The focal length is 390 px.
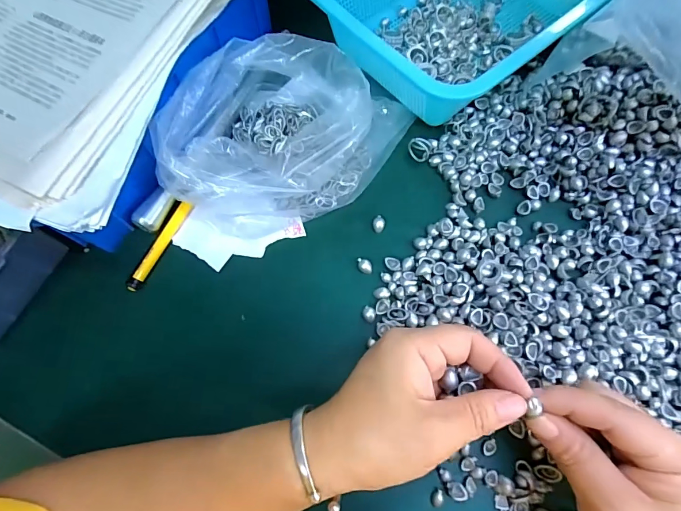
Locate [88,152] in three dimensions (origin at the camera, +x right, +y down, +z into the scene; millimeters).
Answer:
(-146, -59, 223)

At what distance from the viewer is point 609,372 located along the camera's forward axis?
0.262 metres

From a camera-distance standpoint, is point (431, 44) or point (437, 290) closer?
point (437, 290)

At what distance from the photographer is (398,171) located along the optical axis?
0.339m

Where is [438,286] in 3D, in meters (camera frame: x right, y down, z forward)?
(0.074, 0.023, 0.292)

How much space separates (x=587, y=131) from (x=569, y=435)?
0.802 feet

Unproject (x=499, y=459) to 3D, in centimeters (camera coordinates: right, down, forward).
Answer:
(10.5, 13.5, 25.5)

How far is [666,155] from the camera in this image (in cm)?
30.2

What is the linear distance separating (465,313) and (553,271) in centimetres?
7.9

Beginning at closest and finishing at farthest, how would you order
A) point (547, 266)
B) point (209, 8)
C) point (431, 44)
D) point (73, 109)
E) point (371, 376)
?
point (371, 376) < point (73, 109) < point (209, 8) < point (547, 266) < point (431, 44)

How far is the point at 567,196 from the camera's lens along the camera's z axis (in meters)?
0.322

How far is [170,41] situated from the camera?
0.243 metres

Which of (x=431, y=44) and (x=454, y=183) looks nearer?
(x=454, y=183)

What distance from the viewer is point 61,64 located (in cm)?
24.0

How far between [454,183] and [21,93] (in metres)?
0.305

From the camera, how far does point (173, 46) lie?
9.63 inches

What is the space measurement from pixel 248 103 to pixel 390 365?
26.9 centimetres

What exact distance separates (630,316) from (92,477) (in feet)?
1.177

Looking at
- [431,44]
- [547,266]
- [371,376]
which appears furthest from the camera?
[431,44]

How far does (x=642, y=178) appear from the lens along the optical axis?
30.1 cm

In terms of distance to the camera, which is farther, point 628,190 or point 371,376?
point 628,190

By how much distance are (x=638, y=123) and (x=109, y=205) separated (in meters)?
0.387

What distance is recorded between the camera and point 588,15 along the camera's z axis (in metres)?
0.290
